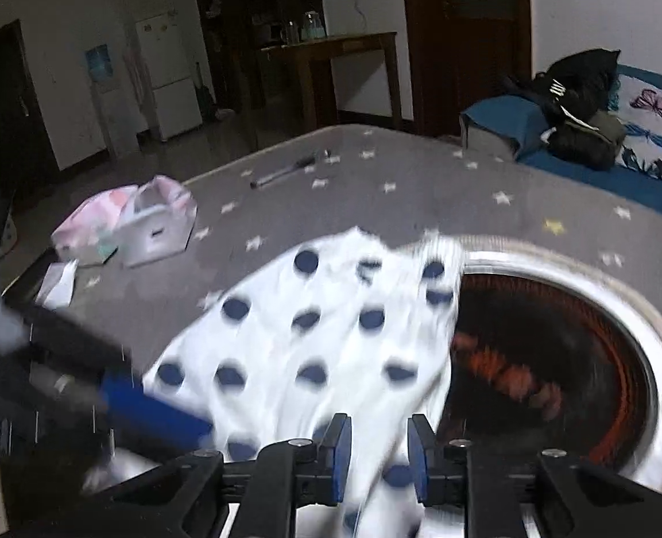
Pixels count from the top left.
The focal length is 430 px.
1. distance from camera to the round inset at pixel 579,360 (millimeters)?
250 mm
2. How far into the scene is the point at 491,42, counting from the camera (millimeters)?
2133 mm
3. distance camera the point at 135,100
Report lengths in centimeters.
417.3 cm
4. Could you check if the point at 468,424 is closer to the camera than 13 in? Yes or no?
yes
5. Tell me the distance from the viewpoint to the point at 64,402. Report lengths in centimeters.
13.6 cm
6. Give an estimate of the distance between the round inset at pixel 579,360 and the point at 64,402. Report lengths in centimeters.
29.7 cm
